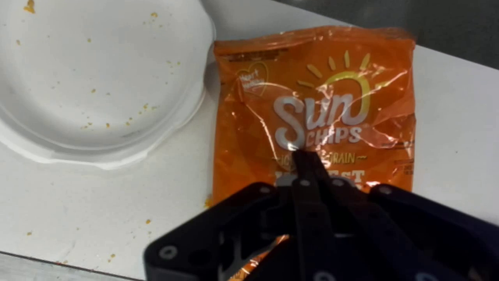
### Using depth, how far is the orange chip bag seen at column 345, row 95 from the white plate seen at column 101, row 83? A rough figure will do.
6 in

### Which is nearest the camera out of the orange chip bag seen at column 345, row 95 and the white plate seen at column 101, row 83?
the orange chip bag

